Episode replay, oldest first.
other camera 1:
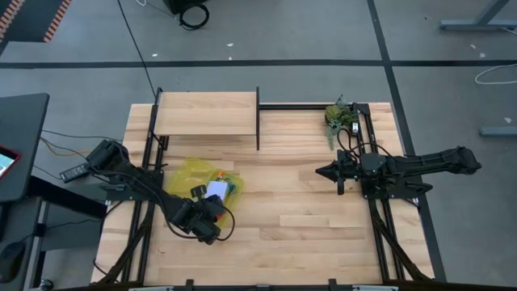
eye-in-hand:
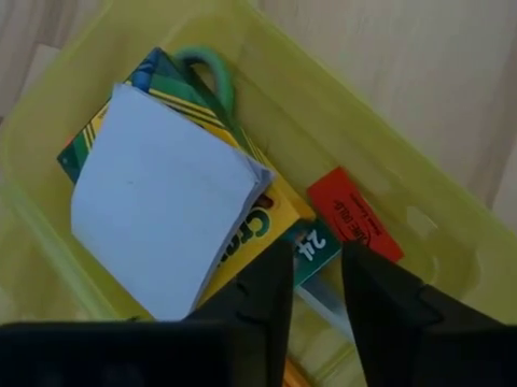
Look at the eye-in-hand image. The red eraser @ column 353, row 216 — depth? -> About 15.5 cm.
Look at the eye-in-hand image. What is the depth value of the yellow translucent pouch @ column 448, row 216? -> Depth: 16.2 cm.
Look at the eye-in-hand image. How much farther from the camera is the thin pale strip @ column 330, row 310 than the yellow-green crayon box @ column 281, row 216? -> About 2.8 cm.
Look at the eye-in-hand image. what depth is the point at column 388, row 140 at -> 17.4 cm.
